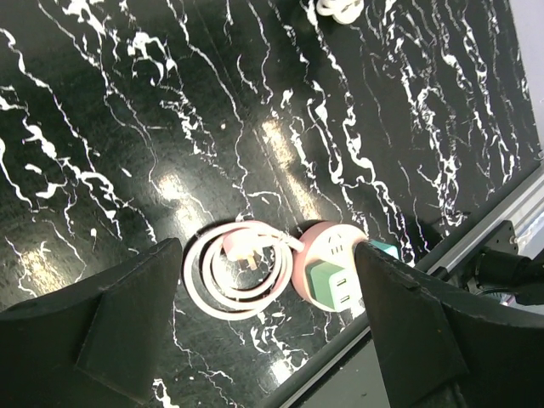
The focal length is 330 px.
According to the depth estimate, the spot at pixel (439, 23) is 46.2 cm from the camera.
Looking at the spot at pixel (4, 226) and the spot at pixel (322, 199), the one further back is the spot at pixel (322, 199).
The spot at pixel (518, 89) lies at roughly 56.2 cm from the camera.
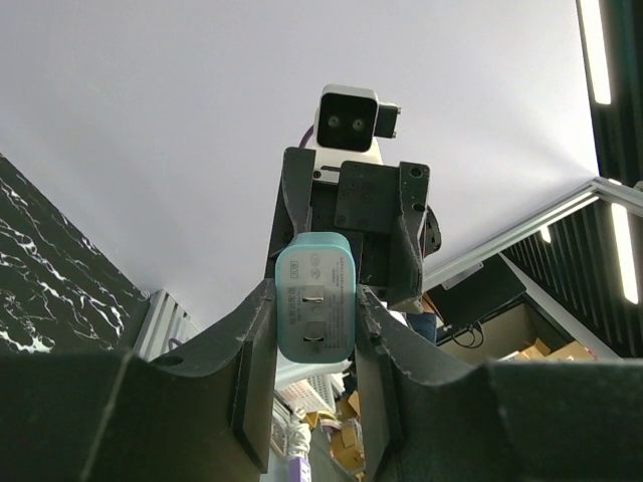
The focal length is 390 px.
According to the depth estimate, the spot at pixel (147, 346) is 67.2 cm from the camera.
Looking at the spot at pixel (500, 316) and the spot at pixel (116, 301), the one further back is the spot at pixel (500, 316).
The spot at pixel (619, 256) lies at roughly 294.5 cm from the camera.
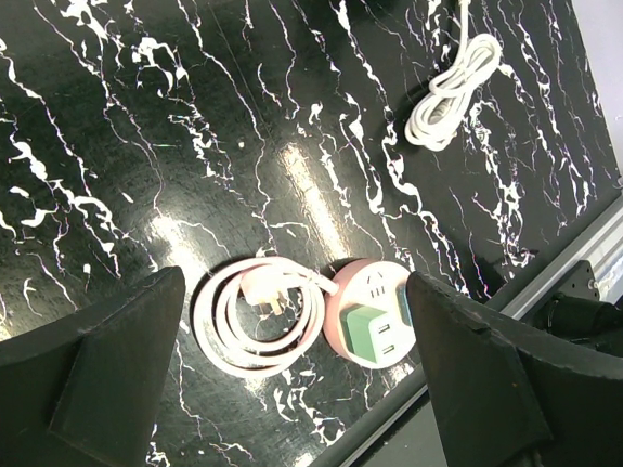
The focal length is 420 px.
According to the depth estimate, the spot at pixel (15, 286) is 28.1 cm from the camera.
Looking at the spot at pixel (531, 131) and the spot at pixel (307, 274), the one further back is the spot at pixel (531, 131).
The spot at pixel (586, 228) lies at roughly 61.5 cm from the camera.
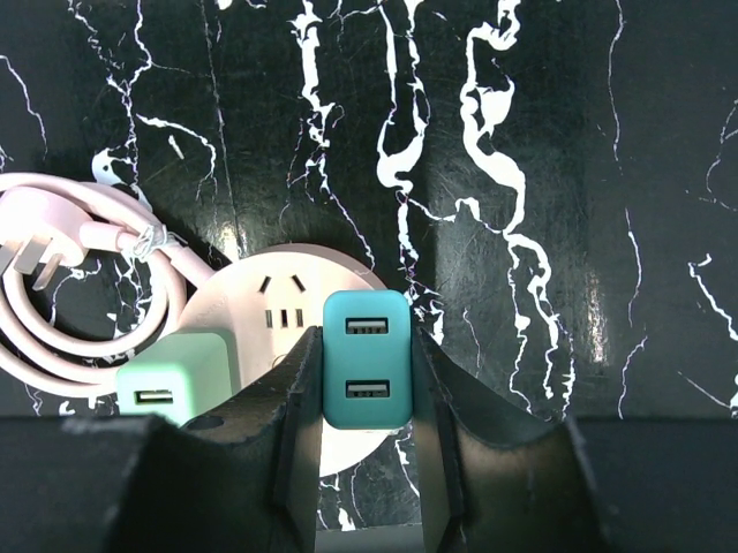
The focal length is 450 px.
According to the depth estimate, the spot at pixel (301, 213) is 20.5 cm from the camera.
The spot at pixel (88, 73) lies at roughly 19.7 cm from the camera.
